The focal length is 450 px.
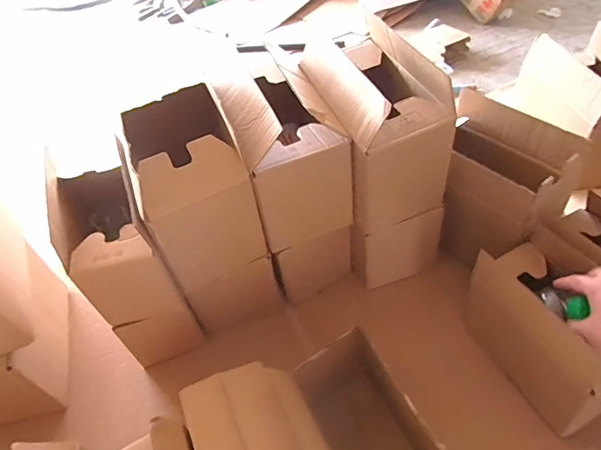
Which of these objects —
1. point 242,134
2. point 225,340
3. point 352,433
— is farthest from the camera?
point 225,340

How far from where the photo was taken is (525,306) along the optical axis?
540 millimetres

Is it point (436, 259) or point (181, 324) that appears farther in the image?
point (436, 259)

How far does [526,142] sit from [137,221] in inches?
23.15

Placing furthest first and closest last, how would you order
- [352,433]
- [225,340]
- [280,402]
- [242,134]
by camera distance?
[225,340]
[352,433]
[242,134]
[280,402]

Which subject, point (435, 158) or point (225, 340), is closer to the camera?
point (435, 158)

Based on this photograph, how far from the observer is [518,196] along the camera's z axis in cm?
60.9

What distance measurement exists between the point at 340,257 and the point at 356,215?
0.168 metres

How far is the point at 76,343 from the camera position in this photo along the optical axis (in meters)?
0.757

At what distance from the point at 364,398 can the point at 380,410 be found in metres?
0.028

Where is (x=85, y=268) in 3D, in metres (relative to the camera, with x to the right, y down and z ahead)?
(-0.255, 0.052, 0.530)

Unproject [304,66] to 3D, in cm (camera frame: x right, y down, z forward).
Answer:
(0.5, -23.1, 65.1)

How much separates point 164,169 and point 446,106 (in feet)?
1.154

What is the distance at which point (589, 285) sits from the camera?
48.8 centimetres

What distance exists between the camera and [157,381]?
71.5cm

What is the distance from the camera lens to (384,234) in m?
0.654

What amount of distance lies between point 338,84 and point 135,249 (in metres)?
0.330

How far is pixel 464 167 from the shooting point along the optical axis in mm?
651

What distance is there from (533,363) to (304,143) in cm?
39.9

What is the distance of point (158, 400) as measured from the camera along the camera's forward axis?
694mm

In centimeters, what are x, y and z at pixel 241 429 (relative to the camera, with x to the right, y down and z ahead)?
(-6.6, 23.0, 50.2)

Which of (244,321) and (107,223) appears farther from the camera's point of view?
(244,321)

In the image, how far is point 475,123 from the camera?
75.4cm
